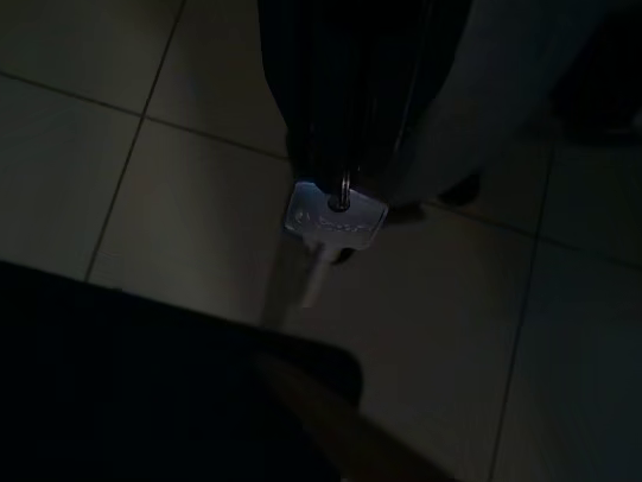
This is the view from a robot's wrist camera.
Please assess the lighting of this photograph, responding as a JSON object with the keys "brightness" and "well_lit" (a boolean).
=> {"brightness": "very dark", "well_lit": false}
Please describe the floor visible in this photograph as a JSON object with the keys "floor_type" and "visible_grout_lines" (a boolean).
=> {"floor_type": "tiled", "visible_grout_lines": true}
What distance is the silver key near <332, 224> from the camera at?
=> 12.1 centimetres
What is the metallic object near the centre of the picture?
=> A silver key
